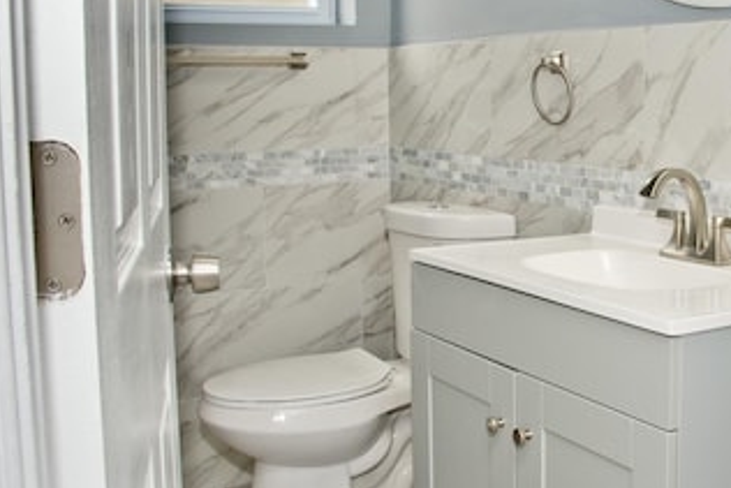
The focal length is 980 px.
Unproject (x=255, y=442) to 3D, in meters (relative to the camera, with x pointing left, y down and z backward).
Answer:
(0.26, 0.49, -2.52)

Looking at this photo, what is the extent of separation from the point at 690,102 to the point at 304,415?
3.97 feet

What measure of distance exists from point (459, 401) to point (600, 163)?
656 millimetres

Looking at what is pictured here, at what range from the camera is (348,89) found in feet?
10.3

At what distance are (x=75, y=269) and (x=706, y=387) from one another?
113 centimetres

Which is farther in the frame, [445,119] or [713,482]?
[445,119]

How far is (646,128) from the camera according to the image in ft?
6.81

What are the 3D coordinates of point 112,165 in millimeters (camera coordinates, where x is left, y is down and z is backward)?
(159, -51, -647)

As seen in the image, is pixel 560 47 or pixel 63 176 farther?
pixel 560 47

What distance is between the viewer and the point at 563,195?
2.38 m

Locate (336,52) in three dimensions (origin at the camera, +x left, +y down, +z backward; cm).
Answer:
(9, -61, -311)

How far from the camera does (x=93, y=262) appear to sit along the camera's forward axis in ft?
1.82

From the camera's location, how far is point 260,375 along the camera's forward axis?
2690 millimetres

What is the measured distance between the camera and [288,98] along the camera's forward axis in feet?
10.1

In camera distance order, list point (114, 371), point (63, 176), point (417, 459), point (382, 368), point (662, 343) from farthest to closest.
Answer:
point (382, 368) → point (417, 459) → point (662, 343) → point (114, 371) → point (63, 176)

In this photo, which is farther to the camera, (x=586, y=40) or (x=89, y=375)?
(x=586, y=40)

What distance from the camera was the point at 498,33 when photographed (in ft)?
8.48

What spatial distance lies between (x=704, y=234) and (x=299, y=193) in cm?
155

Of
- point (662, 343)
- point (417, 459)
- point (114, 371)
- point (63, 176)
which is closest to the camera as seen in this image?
point (63, 176)

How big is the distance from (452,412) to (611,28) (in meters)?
0.93

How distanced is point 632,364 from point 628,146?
779 mm

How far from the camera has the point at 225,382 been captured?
2.65 m

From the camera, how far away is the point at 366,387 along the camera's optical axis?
8.44 feet
